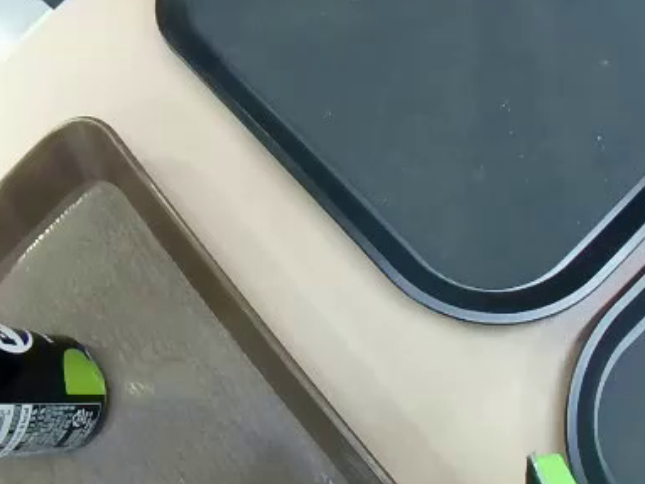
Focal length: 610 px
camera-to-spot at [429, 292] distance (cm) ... 24.0
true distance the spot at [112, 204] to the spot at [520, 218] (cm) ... 18.2
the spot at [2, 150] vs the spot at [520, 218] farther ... spot at [2, 150]
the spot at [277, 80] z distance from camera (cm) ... 27.3
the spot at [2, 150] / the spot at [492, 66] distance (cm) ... 25.1
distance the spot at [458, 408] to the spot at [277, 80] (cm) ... 16.3
